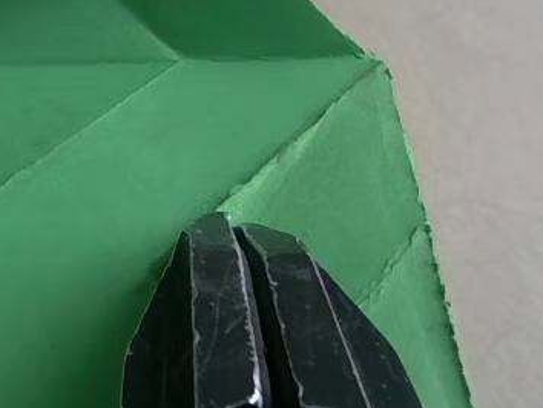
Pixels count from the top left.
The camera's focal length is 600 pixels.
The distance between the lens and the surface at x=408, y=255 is 11.0 cm.
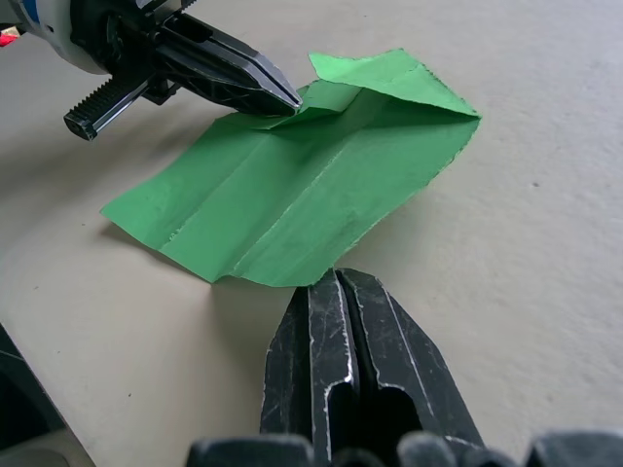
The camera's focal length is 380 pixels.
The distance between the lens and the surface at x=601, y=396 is 8.2 cm.
